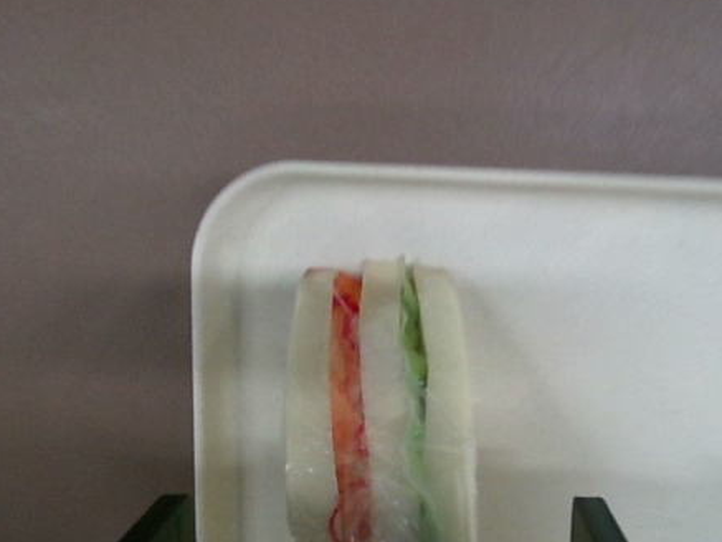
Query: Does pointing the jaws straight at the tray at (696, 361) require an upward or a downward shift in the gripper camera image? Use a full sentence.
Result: For the fingers to point right at the tray at (696, 361), the wrist-cam view says move up.
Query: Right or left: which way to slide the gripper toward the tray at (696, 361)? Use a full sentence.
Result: With respect to the fingers, the tray at (696, 361) is located on the right.
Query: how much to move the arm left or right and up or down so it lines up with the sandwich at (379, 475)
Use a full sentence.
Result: Getting the TCP in line with the sandwich at (379, 475) takes 0.1 inches to the left and 0.4 inches up.
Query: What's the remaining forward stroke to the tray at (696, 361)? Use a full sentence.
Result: Projected onto the approach axis, the distance from the fingertips to the tray at (696, 361) comes to 1.6 inches.
